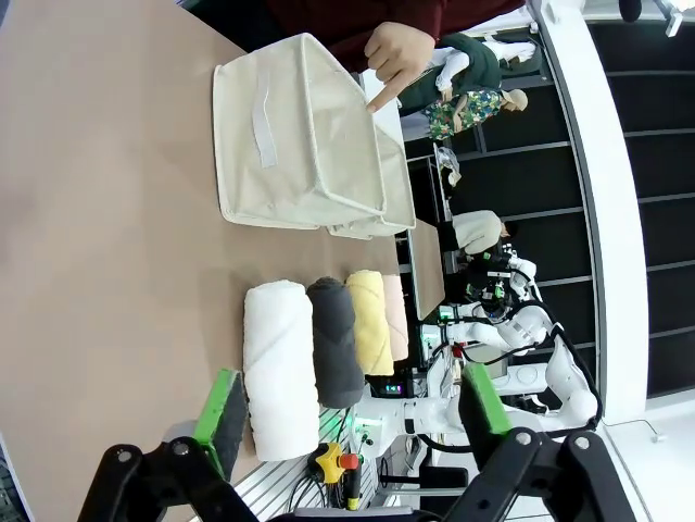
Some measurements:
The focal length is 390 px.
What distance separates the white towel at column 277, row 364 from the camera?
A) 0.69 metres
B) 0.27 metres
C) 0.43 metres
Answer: C) 0.43 metres
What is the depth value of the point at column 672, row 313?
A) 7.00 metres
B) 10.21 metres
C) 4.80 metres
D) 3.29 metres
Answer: D) 3.29 metres
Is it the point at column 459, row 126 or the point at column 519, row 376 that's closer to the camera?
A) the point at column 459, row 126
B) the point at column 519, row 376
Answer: A) the point at column 459, row 126
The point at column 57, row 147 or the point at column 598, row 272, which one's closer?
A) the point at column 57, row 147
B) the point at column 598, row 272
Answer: A) the point at column 57, row 147
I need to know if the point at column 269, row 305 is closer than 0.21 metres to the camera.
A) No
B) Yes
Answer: A) No
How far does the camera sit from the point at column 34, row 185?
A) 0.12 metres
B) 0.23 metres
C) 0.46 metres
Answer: B) 0.23 metres
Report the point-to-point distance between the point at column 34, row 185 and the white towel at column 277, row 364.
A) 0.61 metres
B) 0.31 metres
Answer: B) 0.31 metres
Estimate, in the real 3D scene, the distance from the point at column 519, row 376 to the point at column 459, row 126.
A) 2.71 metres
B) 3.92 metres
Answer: A) 2.71 metres
